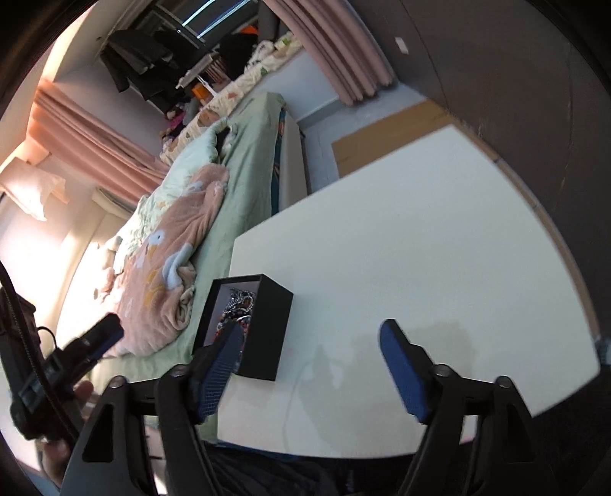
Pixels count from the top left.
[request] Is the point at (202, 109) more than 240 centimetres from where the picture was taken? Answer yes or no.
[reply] No.
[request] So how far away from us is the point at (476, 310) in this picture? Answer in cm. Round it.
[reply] 17 centimetres.
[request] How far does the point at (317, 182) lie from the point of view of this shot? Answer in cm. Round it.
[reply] 119 centimetres.
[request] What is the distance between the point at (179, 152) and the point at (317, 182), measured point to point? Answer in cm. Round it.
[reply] 136 centimetres.
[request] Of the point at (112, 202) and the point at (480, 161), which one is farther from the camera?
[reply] The point at (112, 202).
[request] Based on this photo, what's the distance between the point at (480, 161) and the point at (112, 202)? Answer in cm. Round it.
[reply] 285 centimetres.
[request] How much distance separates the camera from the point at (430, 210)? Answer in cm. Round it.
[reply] 24 centimetres.
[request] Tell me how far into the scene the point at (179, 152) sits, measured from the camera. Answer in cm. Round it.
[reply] 164 centimetres.
